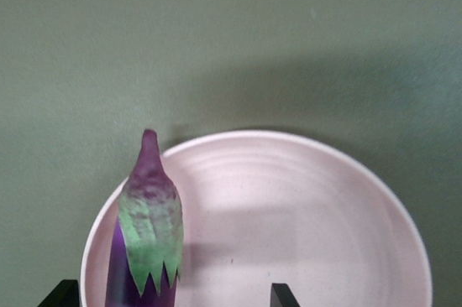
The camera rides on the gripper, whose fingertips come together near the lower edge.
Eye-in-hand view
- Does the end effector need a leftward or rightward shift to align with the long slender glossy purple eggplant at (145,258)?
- left
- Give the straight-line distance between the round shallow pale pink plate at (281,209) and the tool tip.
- ~8 cm
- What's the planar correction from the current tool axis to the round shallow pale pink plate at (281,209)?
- 6 cm right and 4 cm up
